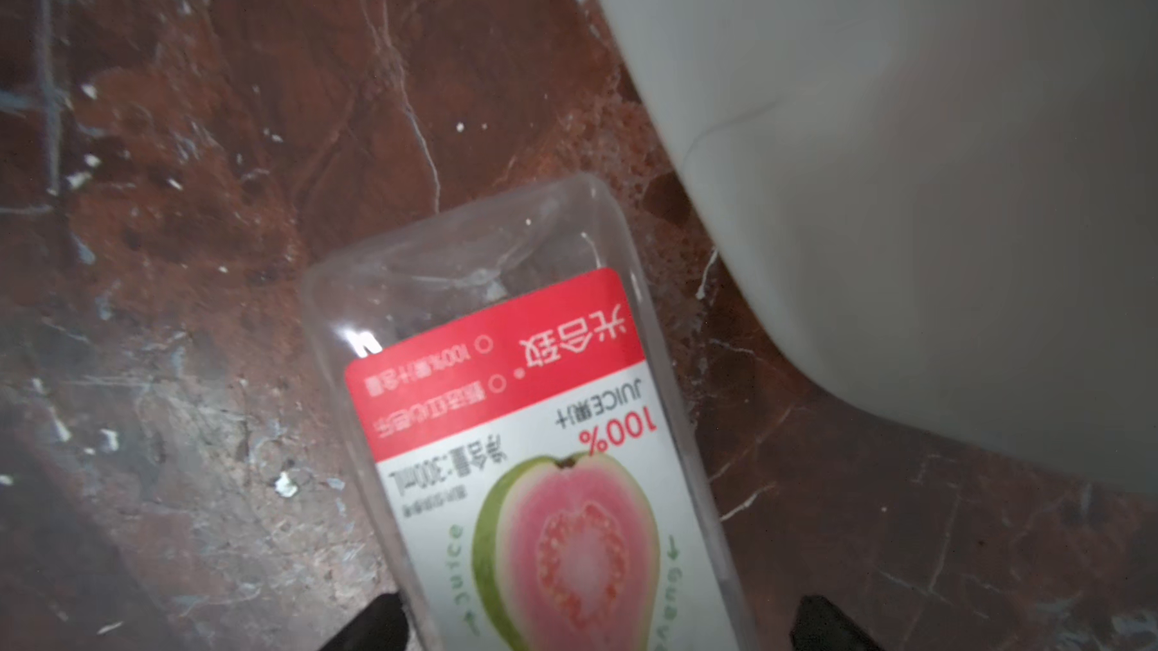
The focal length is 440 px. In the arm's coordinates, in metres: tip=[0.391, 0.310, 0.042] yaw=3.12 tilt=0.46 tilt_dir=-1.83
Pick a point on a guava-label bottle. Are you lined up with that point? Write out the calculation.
Guava-label bottle: at (484, 333)
Spot straight below the gripper: (589, 615)
Error right in the picture ≈ -0.020 m
Error up in the picture ≈ 0.057 m
Picture right, in the arm's axes = (cos(yaw), sin(yaw)) = (cos(3.12), sin(3.12)) = (-1.000, 0.022)
Picture up, in the arm's axes = (-sin(yaw), cos(yaw)) = (-0.022, -1.000)
Move = error right × picture right + error up × picture up = -0.020 × (-1.000, 0.022) + 0.057 × (-0.022, -1.000) = (0.019, -0.057) m
Goal = tip + move = (0.391, 0.310) + (0.019, -0.057) = (0.410, 0.253) m
Length of the move = √(0.019² + (-0.057)²) = 0.060 m
Lined up (within 0.02 m)? 0.060 ≥ 0.02, so no
